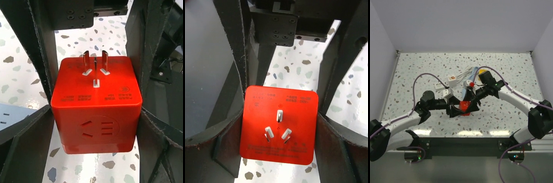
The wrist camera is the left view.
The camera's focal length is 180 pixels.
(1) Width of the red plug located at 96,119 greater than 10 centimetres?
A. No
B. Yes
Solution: A
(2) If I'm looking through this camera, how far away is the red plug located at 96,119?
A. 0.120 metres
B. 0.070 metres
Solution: A
